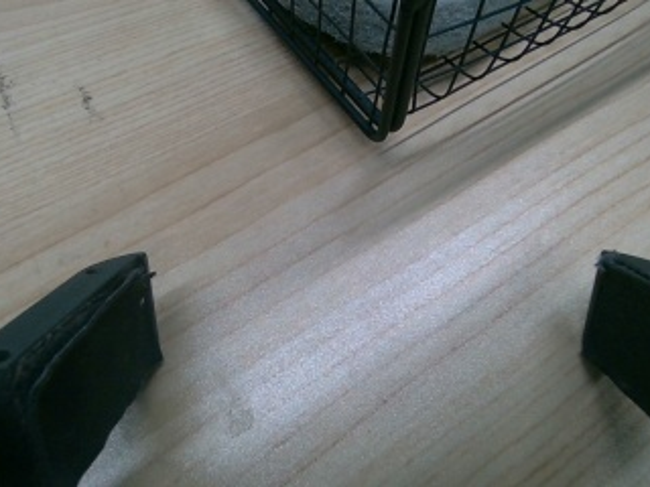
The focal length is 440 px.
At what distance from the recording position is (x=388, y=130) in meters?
0.11

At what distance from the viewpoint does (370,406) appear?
0.09 m

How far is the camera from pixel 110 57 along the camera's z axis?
13.7 cm

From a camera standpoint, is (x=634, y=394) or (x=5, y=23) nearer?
(x=634, y=394)

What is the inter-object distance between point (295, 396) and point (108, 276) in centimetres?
4.4

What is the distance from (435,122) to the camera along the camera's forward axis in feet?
0.41

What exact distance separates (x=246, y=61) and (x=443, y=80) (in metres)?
0.06

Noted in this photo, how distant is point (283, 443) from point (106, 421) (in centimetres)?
3.4

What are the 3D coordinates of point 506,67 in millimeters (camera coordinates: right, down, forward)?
(56, -54, 135)

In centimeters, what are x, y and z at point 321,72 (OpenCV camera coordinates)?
(-0.1, -5.0, 12.9)

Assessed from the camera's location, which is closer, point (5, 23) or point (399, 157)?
point (399, 157)

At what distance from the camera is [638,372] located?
7.6 centimetres

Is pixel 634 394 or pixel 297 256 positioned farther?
pixel 297 256

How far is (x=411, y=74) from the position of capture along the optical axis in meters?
0.10

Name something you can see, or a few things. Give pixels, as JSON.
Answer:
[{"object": "basket", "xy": [380, 92]}]

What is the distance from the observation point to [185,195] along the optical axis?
114 mm

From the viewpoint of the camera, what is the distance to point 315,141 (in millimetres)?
122

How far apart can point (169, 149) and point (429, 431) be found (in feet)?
0.31
